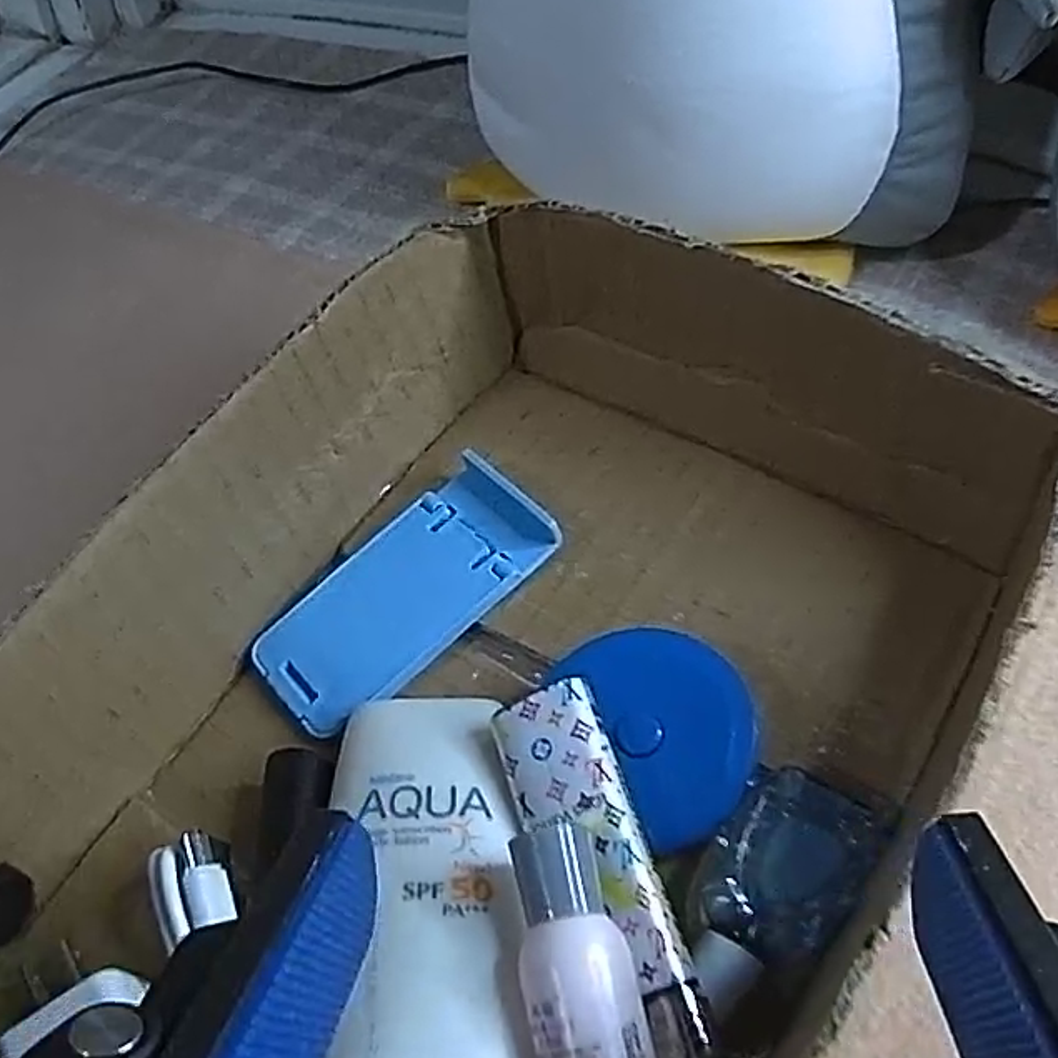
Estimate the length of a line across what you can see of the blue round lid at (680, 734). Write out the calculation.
True size ≈ 4.7 cm
Edge pixels: (622, 630), (727, 817)
Size in pixels = √((727 − 622)² + (817 − 630)²) = 214 px
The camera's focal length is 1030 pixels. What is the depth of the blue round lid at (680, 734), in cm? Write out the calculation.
Distance = focal length × true size ÷ size in pixels = 1030 × 4.7 ÷ 214 = 22.6 cm
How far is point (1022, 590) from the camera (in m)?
0.191
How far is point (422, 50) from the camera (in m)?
0.446
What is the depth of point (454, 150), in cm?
39.2
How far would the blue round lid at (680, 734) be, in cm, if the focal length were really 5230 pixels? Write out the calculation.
Distance = focal length × true size ÷ size in pixels = 5230 × 4.7 ÷ 214 = 114.9 cm
